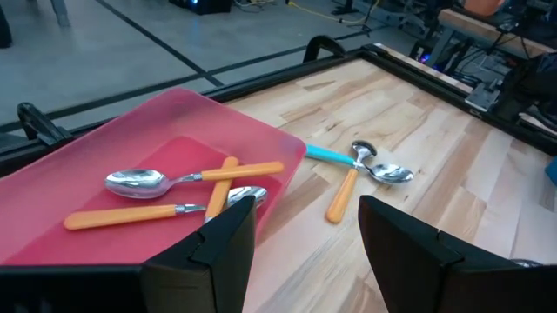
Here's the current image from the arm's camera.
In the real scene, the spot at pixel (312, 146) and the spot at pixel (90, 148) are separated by 268 millimeters, point to point.
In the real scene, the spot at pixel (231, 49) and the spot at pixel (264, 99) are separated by 2358 millimeters, point to point.
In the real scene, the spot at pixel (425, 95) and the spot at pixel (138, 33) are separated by 2544 millimeters, point to point.
